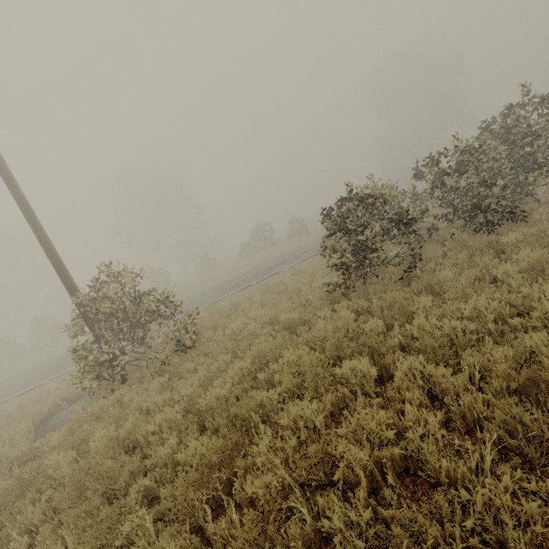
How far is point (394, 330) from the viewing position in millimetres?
5383

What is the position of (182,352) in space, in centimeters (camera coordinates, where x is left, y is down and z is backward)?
(302, 255, -900)

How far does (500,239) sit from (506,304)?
2798 millimetres

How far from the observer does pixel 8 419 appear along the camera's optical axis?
9.23 m

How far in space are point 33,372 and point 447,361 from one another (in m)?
19.9

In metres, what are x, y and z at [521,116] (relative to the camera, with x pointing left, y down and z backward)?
(-7.66, -4.90, -8.49)

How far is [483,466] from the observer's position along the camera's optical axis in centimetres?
262

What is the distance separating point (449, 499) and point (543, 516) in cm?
66

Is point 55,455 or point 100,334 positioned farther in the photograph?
point 100,334

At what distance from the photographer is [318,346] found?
5832 millimetres

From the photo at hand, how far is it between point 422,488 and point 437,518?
552 mm

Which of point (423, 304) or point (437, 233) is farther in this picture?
point (437, 233)

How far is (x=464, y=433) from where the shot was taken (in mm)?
3238

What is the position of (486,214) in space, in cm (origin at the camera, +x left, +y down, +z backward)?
(-587, -167, -759)

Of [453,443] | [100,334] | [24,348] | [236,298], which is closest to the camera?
[453,443]

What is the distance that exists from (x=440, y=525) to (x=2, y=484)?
23.4 ft

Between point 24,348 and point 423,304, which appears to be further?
point 24,348

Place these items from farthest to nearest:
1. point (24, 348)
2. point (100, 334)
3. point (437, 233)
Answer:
point (24, 348) → point (437, 233) → point (100, 334)

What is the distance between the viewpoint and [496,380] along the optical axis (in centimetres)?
351

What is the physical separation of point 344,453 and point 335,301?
5788mm

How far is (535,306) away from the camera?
425cm
